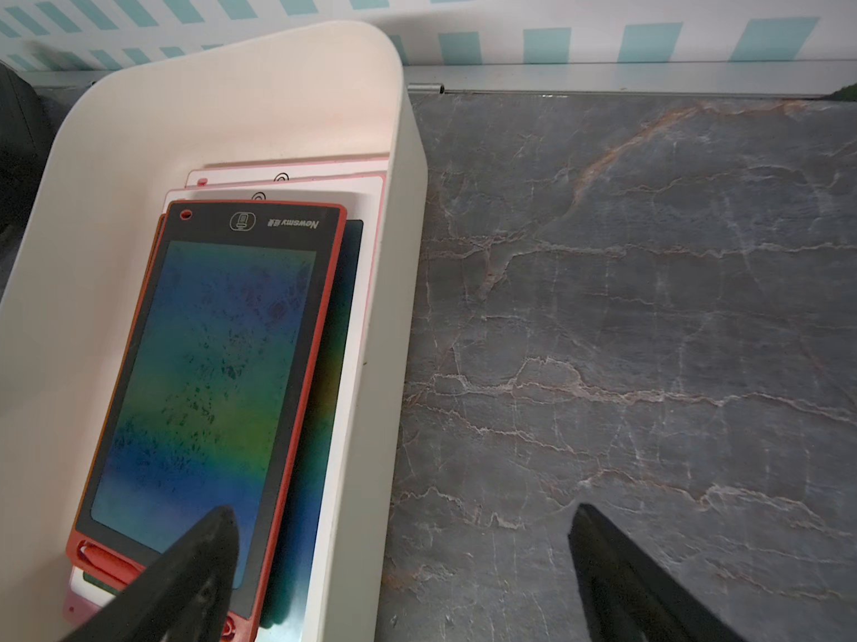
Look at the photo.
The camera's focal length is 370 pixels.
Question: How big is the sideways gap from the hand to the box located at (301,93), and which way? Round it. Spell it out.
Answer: seven centimetres to the left

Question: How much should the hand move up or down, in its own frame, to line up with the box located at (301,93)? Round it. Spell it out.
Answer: ten centimetres up

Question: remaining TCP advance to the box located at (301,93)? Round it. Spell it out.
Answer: twenty centimetres

